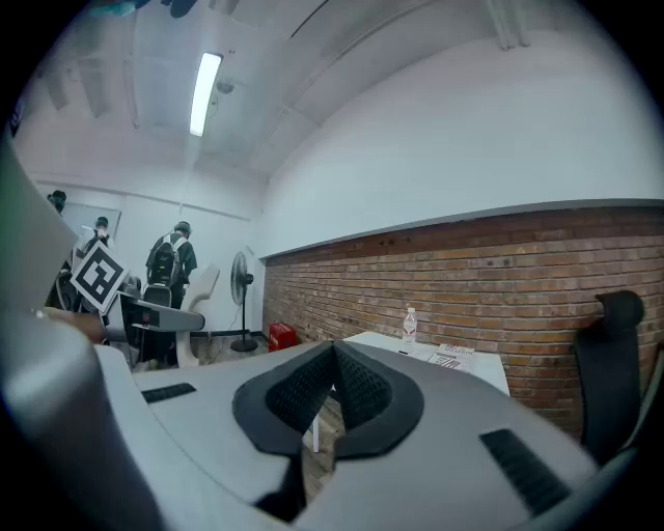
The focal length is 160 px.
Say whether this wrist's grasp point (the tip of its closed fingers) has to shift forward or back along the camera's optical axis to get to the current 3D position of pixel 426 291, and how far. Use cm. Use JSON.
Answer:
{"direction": "forward", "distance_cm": 71.2}

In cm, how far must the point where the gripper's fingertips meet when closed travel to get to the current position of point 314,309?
150.5

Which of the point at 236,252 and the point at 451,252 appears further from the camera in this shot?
the point at 236,252

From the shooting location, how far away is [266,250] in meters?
2.40

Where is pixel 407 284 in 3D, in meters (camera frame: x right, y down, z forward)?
(0.455, 0.123, 0.912)

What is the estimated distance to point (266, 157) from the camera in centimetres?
236.2

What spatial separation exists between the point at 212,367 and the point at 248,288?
2.98 metres

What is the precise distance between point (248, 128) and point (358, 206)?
225.2 centimetres

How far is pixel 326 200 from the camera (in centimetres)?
137.9

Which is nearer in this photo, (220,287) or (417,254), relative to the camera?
(417,254)

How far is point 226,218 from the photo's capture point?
2459 millimetres

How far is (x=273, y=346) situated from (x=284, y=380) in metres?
1.91

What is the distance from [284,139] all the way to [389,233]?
228.9 cm

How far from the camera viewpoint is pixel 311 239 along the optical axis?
4.829 ft

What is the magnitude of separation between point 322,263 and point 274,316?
4.377 feet

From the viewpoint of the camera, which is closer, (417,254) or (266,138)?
(417,254)

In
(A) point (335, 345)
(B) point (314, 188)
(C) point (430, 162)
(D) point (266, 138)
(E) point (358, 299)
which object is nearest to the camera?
(A) point (335, 345)

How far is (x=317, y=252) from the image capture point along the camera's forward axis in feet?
5.32

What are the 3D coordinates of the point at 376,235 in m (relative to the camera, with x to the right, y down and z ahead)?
(0.314, -0.213, 1.122)

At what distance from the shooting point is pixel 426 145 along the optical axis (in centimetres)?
71.9

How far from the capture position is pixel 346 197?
1.19 metres

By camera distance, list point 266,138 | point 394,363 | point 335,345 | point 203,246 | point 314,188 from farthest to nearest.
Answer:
point 203,246, point 266,138, point 314,188, point 335,345, point 394,363

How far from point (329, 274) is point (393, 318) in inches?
28.01

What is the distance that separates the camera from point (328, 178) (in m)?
1.40

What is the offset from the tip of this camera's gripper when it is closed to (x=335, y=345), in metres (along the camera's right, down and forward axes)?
(0.008, 0.003, -0.006)

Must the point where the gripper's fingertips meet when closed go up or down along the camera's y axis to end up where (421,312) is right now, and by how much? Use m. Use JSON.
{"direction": "down", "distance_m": 0.226}

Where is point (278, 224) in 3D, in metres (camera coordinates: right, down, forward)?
(-0.789, -0.580, 2.150)
